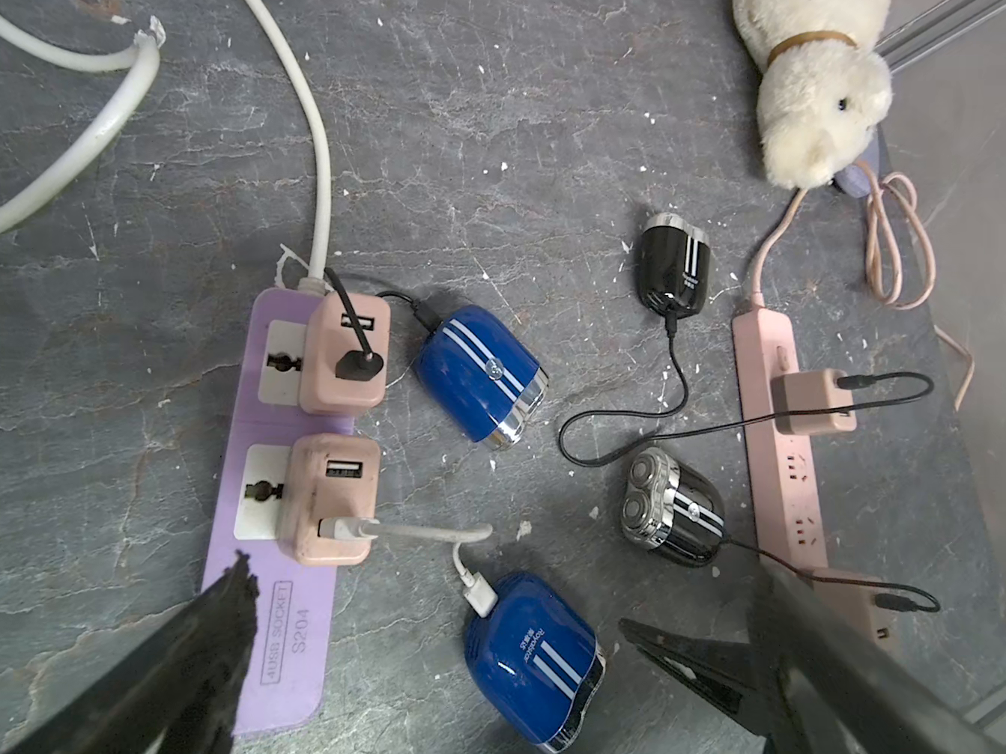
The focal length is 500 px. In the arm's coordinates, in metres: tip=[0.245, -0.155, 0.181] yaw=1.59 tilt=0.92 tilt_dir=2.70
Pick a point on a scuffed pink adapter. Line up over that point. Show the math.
Scuffed pink adapter: pixel (329, 496)
Spot straight below the gripper: (364, 556)
Error right in the image ≈ -0.014 m
Error up in the image ≈ 0.019 m
Image right, in the arm's axes = (cos(yaw), sin(yaw)) = (cos(1.59), sin(1.59)) = (-0.019, 1.000)
Image up, in the arm's axes = (-sin(yaw), cos(yaw)) = (-1.000, -0.019)
Move = error right × image right + error up × image up = -0.014 × (-0.019, 1.000) + 0.019 × (-1.000, -0.019) = (-0.019, -0.014) m
Target = tip + move = (0.245, -0.155) + (-0.019, -0.014) = (0.226, -0.169) m
Length of the move = √((-0.019)² + (-0.014)²) = 0.024 m
Lined up before the move (within 0.02 m)? 0.024 ≥ 0.02, so no
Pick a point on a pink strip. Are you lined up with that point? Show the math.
Pink strip: pixel (789, 478)
Spot straight below the gripper: (364, 556)
Error right in the image ≈ 0.326 m
Error up in the image ≈ 0.031 m
Image right, in the arm's axes = (cos(yaw), sin(yaw)) = (cos(1.59), sin(1.59)) = (-0.019, 1.000)
Image up, in the arm's axes = (-sin(yaw), cos(yaw)) = (-1.000, -0.019)
Move = error right × image right + error up × image up = 0.326 × (-0.019, 1.000) + 0.031 × (-1.000, -0.019) = (-0.037, 0.325) m
Target = tip + move = (0.245, -0.155) + (-0.037, 0.325) = (0.208, 0.170) m
Length of the move = √((-0.037)² + 0.325²) = 0.327 m
Lined up (within 0.02 m)? 0.327 ≥ 0.02, so no
